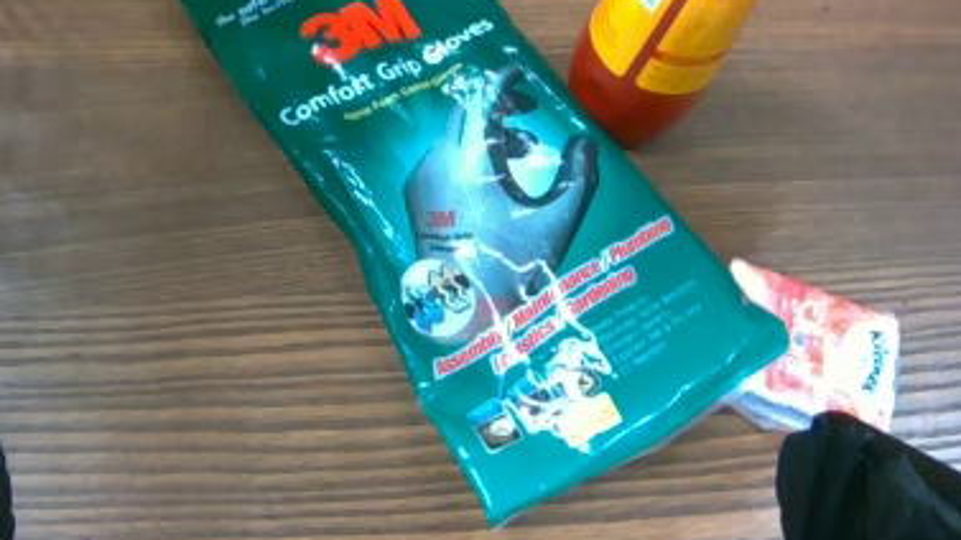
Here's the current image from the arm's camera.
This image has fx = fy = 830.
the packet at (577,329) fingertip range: 23.5 cm.
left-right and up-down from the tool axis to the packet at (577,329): 6.5 cm to the right, 12.6 cm down.
